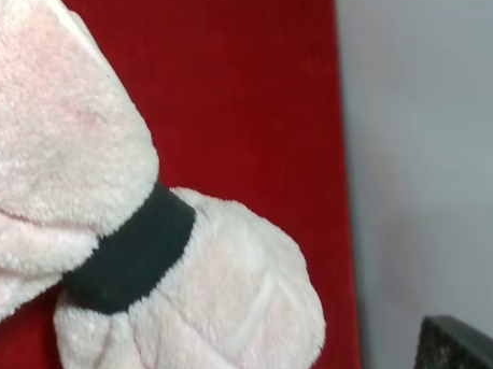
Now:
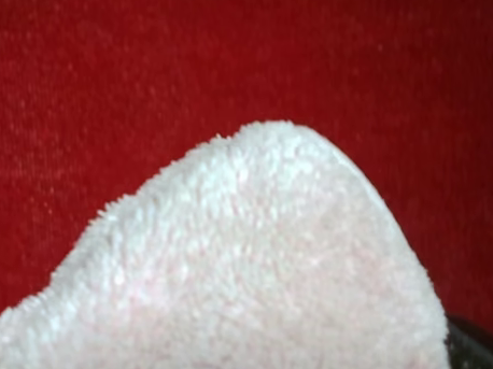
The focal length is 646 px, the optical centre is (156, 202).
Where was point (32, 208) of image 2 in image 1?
out of view
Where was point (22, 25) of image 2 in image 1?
out of view
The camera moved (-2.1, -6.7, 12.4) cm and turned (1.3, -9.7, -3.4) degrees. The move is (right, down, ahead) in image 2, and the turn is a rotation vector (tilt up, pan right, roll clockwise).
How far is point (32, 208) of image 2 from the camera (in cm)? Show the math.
Match in image 1: out of view, so can't triangulate
Depth by eye ≈ 13.8 cm
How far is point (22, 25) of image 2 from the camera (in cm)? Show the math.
Match in image 1: out of view, so can't triangulate
Depth by eye ≈ 13.3 cm
